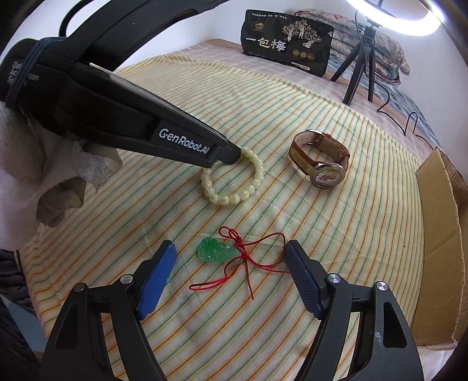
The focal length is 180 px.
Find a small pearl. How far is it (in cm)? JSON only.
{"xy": [234, 199], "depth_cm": 13.4}
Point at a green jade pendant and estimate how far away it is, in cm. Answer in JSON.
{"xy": [210, 250], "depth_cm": 11.4}
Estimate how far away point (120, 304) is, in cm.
5.4
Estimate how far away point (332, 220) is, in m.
0.126
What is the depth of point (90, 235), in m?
0.114
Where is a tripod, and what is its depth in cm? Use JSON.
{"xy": [359, 69], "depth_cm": 21.6}
